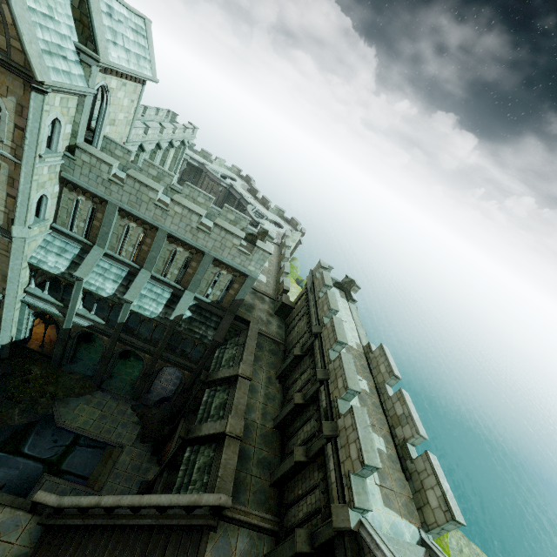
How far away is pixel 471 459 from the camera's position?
6969cm

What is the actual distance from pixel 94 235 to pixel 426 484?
21841mm

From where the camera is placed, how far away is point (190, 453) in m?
13.6

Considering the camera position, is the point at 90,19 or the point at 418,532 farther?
the point at 90,19

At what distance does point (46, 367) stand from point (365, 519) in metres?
23.8

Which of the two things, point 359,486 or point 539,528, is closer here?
point 359,486

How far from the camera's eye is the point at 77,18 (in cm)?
1330

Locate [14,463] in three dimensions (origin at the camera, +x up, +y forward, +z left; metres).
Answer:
(-11.15, 16.80, 15.93)

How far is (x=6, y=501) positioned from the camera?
11227mm

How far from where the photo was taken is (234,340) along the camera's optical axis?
66.3ft

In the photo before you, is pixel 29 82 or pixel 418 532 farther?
pixel 29 82

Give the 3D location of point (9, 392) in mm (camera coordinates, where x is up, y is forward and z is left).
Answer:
(-7761, 19031, 18407)

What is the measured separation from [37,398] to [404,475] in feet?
77.3

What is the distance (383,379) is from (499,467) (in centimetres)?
8839

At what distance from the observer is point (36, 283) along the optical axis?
19.6m

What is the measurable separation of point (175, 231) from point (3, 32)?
10490 millimetres

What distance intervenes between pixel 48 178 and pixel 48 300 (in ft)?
27.4

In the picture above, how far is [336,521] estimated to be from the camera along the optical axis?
336 inches

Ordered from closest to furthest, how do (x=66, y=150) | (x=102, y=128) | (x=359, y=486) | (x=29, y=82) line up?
(x=359, y=486) → (x=29, y=82) → (x=66, y=150) → (x=102, y=128)

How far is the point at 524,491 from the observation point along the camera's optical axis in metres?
65.9

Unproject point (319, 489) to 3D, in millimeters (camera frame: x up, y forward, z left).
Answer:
(-8129, 10727, -1592)

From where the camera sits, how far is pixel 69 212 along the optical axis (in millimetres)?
17453

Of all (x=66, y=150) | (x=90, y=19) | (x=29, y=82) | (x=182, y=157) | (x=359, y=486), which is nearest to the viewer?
(x=359, y=486)
